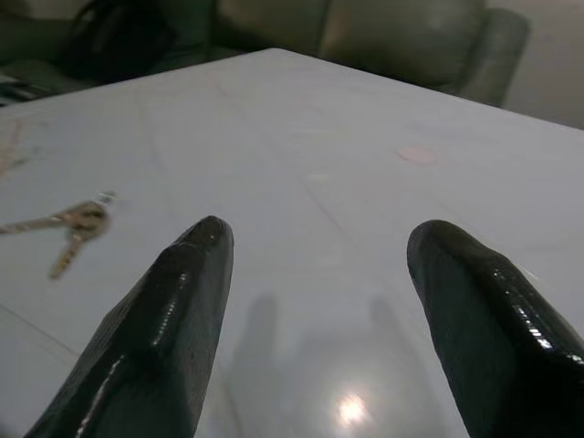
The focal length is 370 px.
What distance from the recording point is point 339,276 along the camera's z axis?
220 mm

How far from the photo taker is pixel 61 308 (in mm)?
171

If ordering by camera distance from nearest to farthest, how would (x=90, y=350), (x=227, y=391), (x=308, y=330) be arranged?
1. (x=90, y=350)
2. (x=227, y=391)
3. (x=308, y=330)

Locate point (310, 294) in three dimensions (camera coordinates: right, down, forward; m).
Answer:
(0.012, 0.044, 0.203)

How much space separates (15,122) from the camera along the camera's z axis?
324mm

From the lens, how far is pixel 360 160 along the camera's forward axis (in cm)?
37.1

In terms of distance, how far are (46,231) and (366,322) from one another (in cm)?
18.8

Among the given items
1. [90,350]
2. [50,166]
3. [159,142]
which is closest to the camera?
[90,350]

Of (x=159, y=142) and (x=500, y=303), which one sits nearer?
(x=500, y=303)

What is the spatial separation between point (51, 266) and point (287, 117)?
32.2 centimetres

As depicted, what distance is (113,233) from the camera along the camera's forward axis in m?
0.219

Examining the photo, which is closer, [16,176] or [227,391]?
[227,391]

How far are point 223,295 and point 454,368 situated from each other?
0.055 m

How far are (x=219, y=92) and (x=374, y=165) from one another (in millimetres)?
247

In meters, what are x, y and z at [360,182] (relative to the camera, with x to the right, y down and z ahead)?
(0.065, -0.029, 0.329)

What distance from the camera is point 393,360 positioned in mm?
174

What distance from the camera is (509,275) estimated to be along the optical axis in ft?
0.222

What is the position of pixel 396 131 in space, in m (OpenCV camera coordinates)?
(0.137, -0.104, 0.465)

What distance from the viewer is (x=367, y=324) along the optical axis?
7.51 inches

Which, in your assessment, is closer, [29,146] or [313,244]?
[313,244]

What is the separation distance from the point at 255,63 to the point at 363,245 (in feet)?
1.955

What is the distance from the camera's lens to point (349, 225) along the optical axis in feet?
0.874

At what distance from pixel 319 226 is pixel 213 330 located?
0.185 meters
